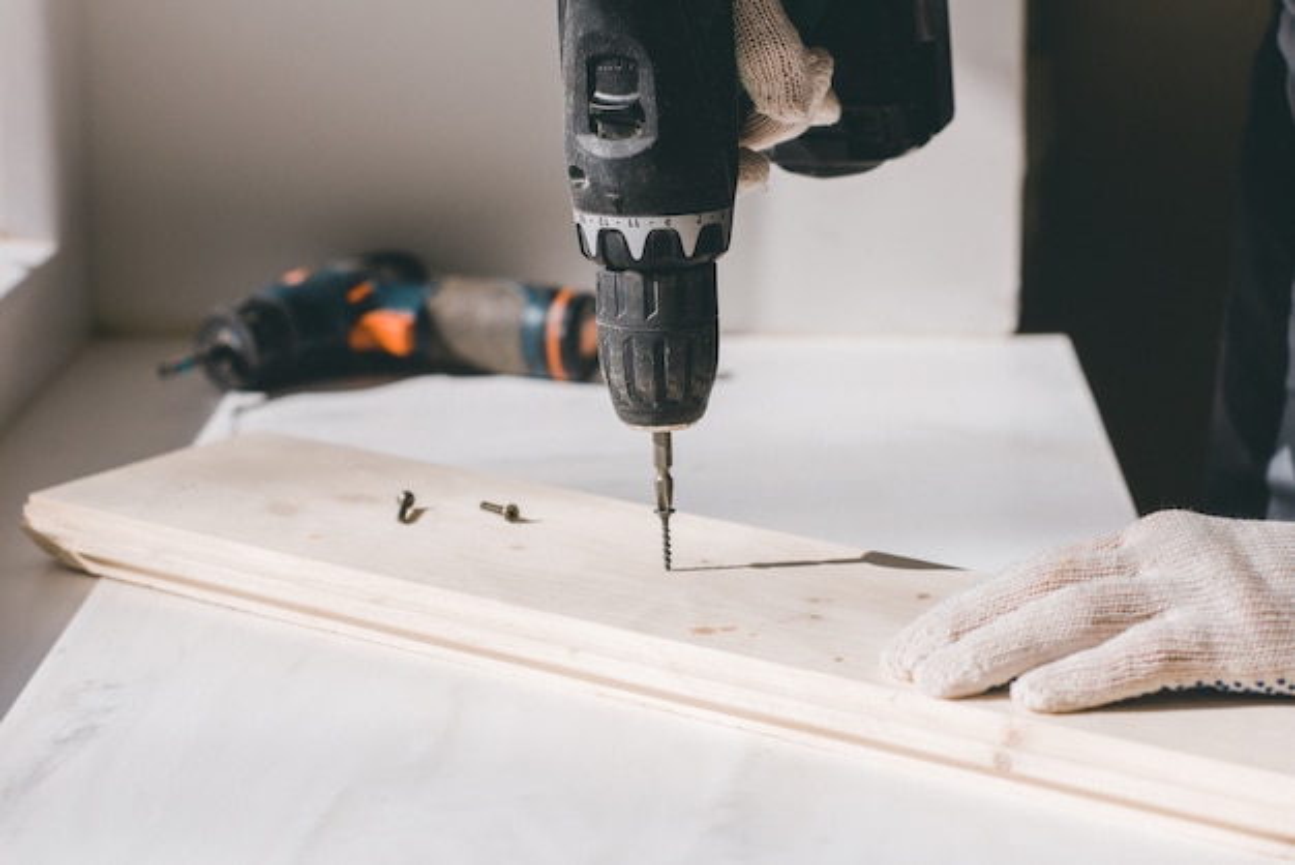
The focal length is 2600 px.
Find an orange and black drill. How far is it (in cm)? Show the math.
Location: (394, 327)
Edges: (158, 369), (592, 319)
Size in pixels = √((592 − 158)² + (369 − 319)²) = 437 px
Real size ≈ 24.0 cm
Depth = focal length × real size ÷ size in pixels = 2600 × 24.0 ÷ 437 = 142.8 cm
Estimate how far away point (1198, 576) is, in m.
0.937
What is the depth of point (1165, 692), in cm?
92.3
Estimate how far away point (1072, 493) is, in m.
1.202
